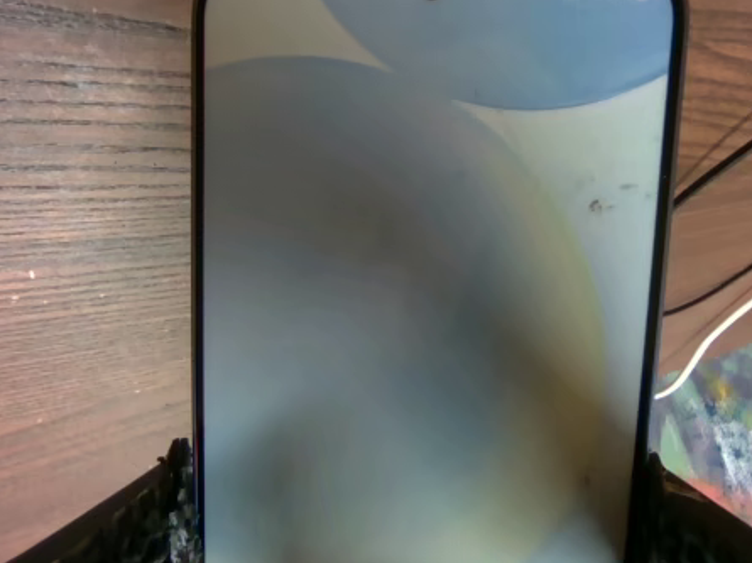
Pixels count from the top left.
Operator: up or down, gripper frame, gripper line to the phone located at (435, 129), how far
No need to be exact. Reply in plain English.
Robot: The TCP, moving up or down in the tool frame to center on the phone located at (435, 129), needs to go 6 centimetres up.
